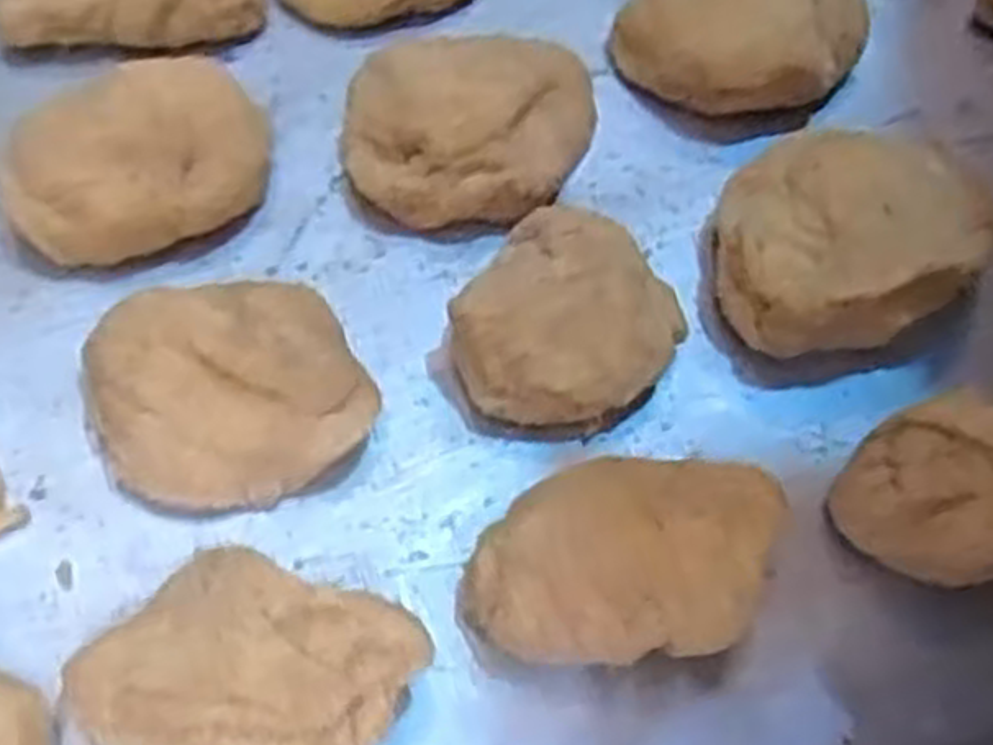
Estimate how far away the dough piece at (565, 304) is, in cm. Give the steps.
Edges: (446, 330), (687, 330)
Actual size: about 5.4 cm
Size in pixels = 687 - 446 = 241 px
Focal length: about 1200 px
Distance from the camera = focal length * actual size / size in pixels = 1200 * 5.4 / 241 = 26.9 cm
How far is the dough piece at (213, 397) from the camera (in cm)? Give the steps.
Edges: (84, 397), (381, 397)
Actual size: about 6.4 cm
Size in pixels = 381 - 84 = 297 px
Distance from the camera = focal length * actual size / size in pixels = 1200 * 6.4 / 297 = 25.9 cm
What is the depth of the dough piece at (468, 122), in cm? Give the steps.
Edges: (339, 135), (593, 135)
Actual size: about 6.2 cm
Size in pixels = 593 - 339 = 254 px
Distance from the camera = focal length * actual size / size in pixels = 1200 * 6.2 / 254 = 29.3 cm
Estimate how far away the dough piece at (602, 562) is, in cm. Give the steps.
Edges: (465, 564), (770, 573)
Actual size: about 6.3 cm
Size in pixels = sqrt((770 - 465)^2 + (573 - 564)^2) = 305 px
Distance from the camera = focal length * actual size / size in pixels = 1200 * 6.3 / 305 = 24.8 cm
